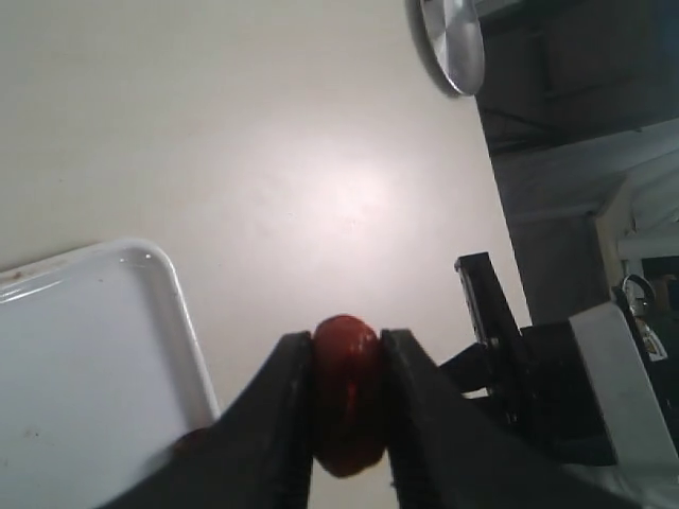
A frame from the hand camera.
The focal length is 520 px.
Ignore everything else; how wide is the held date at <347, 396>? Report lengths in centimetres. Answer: Measured across, the held date at <347, 396> comes to 1.4 cm.
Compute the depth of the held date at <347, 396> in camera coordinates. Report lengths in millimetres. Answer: The held date at <347, 396> lies at roughly 103 mm from the camera.
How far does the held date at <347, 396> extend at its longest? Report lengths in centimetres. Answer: The actual length of the held date at <347, 396> is close to 3.2 cm.
